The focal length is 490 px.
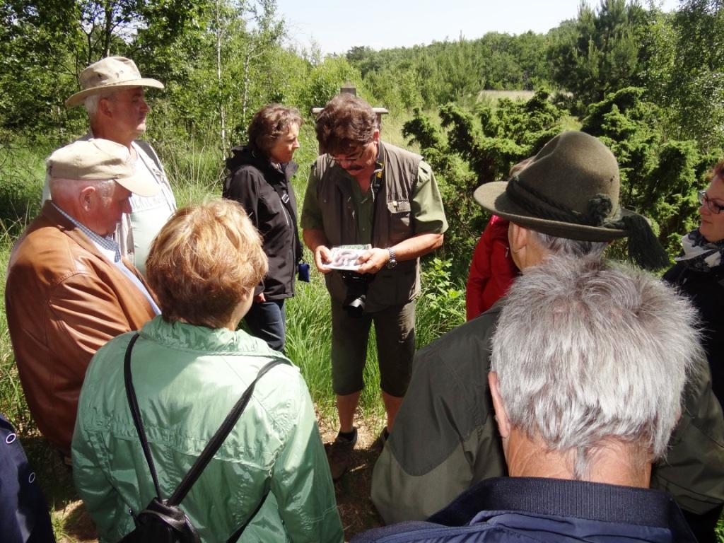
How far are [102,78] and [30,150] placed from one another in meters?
6.95

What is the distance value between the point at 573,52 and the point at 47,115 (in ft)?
64.1

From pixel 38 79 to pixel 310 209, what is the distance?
20.5ft

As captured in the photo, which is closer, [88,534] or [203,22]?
[88,534]

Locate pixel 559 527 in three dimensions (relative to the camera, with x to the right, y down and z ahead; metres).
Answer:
(0.27, 0.36, 0.68)

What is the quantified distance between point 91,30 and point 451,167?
5.05 metres

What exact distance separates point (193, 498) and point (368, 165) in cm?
175

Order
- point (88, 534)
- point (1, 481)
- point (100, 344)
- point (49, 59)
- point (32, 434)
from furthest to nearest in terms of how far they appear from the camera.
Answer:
1. point (49, 59)
2. point (32, 434)
3. point (88, 534)
4. point (100, 344)
5. point (1, 481)

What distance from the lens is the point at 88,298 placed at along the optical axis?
1646 millimetres

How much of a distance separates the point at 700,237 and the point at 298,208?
403 centimetres

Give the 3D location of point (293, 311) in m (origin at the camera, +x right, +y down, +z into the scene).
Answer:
(-0.54, 0.32, 3.89)

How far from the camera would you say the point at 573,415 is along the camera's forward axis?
0.82m

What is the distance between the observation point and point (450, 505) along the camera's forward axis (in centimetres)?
82

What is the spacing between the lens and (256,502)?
49.7 inches

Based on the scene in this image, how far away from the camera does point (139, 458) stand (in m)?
1.24

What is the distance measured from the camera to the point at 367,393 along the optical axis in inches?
131

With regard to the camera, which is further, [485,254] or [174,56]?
[174,56]

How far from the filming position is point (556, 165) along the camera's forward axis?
1482mm

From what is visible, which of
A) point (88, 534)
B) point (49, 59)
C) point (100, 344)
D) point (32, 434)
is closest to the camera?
point (100, 344)

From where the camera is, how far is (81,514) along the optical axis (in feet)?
8.43

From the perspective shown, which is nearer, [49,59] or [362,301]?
[362,301]

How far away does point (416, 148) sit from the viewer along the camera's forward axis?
26.4ft

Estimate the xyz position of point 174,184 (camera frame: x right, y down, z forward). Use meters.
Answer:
(-2.26, -1.04, 5.94)
